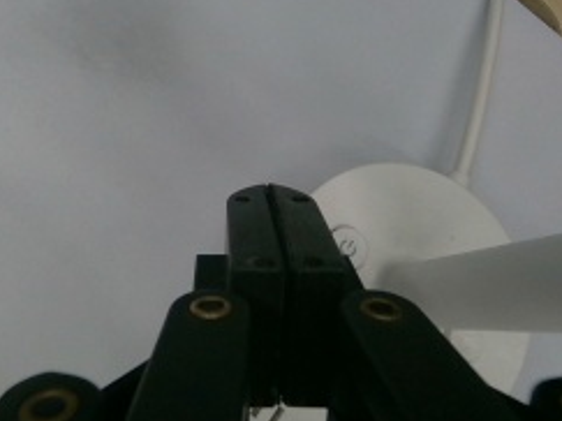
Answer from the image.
Depth reading at the spot at column 204, row 89, in centimetres? Digits only.

21.6

Depth reading at the spot at column 433, row 276, in centimetres? Digits only.

16.4

Depth reading at the spot at column 45, row 274, in centimetres? Digits only.

18.3

Depth reading at the spot at column 551, row 227, in centimetres? Digits only.

25.0

Depth reading at the spot at column 475, row 123, in centimetres? Digits only.

24.4

Depth reading at the spot at column 15, row 211, in centimetres? Digits only.

18.4

Could you estimate how far the spot at column 98, row 364 is from the camera, in centimetres? Digits only.

18.2

